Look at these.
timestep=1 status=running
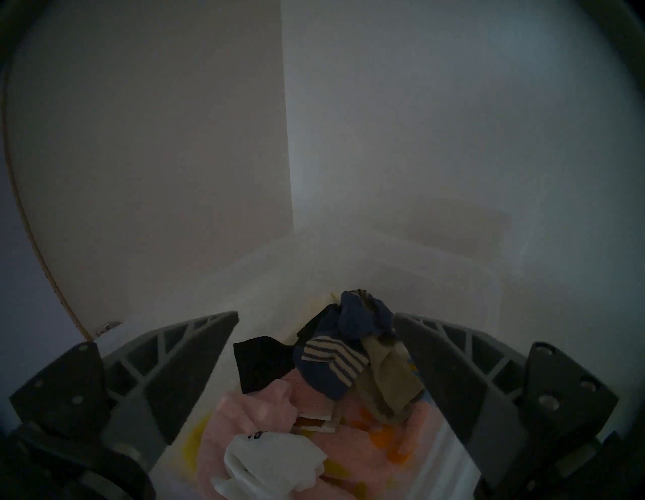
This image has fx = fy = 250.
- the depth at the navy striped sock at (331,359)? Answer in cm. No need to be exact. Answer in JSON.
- {"estimate_cm": 29}
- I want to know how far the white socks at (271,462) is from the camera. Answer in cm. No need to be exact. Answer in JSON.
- {"estimate_cm": 20}
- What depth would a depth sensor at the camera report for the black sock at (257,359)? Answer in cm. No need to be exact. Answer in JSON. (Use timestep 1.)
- {"estimate_cm": 33}
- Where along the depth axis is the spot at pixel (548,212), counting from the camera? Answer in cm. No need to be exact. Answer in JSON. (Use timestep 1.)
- {"estimate_cm": 32}
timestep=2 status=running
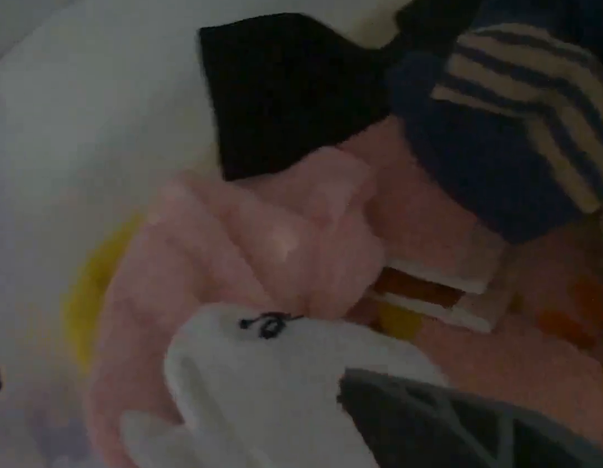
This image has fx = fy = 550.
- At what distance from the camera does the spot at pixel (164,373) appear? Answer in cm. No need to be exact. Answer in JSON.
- {"estimate_cm": 20}
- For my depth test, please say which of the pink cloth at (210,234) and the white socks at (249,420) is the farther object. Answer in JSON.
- {"estimate": "pink cloth"}
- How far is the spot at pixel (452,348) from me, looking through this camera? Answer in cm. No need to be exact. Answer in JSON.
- {"estimate_cm": 23}
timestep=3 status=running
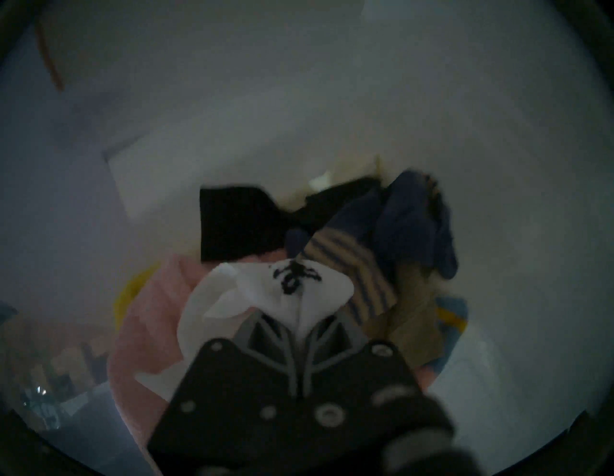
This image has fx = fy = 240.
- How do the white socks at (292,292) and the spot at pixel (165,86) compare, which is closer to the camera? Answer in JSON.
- {"estimate": "white socks at (292,292)"}
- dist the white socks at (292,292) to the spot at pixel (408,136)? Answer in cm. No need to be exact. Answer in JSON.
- {"estimate_cm": 44}
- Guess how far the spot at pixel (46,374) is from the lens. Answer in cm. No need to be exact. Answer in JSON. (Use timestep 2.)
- {"estimate_cm": 29}
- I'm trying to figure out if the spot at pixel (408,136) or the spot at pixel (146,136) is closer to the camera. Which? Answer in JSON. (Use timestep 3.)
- {"estimate": "spot at pixel (146,136)"}
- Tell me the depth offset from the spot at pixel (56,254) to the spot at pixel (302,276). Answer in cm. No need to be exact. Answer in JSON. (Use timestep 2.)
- {"estimate_cm": -10}
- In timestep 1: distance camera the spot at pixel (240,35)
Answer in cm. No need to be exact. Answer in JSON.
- {"estimate_cm": 39}
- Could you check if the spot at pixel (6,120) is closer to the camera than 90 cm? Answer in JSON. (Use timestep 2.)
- {"estimate": true}
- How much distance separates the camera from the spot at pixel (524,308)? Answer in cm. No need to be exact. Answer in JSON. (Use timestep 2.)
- {"estimate_cm": 23}
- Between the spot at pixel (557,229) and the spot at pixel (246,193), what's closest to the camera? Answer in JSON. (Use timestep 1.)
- {"estimate": "spot at pixel (557,229)"}
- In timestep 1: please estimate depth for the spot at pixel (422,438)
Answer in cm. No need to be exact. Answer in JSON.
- {"estimate_cm": 25}
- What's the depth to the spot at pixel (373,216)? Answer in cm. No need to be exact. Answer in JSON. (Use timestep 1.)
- {"estimate_cm": 51}
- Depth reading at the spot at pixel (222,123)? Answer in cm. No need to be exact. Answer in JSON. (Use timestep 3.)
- {"estimate_cm": 37}
